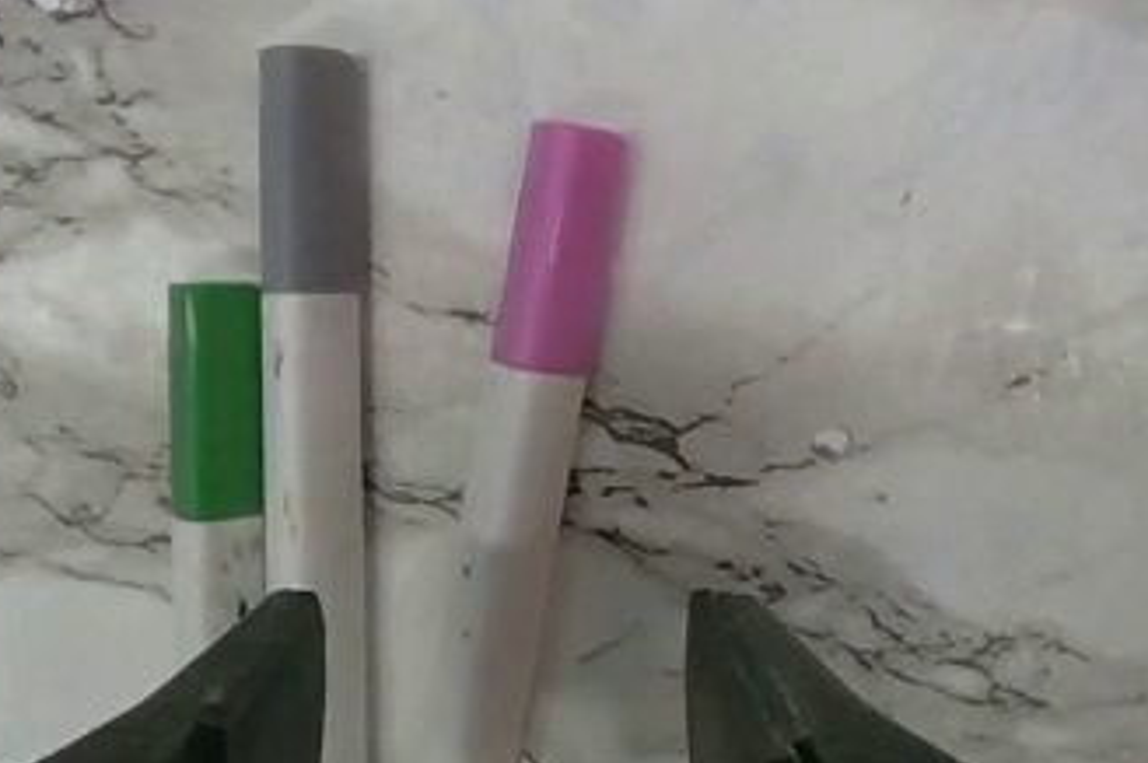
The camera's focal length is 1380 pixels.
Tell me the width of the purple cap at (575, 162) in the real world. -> It's about 1.2 cm across.
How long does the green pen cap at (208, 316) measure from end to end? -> It measures roughly 3.0 cm.
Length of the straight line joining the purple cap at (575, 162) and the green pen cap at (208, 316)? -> About 5.0 cm.
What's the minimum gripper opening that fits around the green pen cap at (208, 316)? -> 1.2 cm wide.
